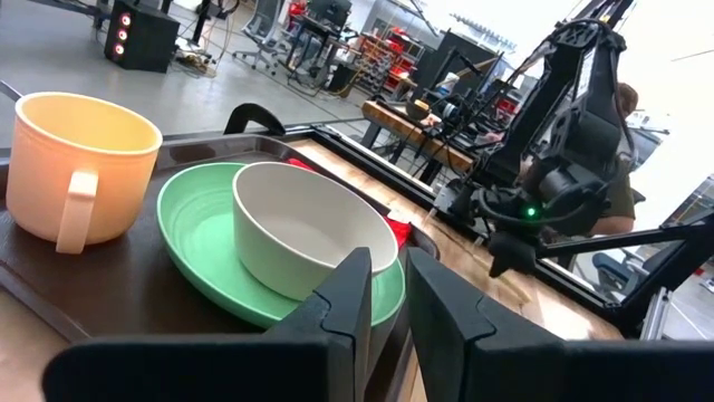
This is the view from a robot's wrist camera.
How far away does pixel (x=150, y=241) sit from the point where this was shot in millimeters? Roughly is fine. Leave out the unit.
312
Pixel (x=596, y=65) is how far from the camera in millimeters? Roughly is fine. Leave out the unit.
498
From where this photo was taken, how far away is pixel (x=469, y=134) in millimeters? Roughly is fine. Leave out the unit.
2017
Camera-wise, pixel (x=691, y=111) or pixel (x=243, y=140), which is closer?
pixel (x=243, y=140)
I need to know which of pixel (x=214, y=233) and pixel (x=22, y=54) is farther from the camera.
pixel (x=22, y=54)
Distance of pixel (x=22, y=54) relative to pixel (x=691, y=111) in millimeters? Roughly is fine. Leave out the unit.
6151
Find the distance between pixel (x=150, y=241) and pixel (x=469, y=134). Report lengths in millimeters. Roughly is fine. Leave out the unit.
1929
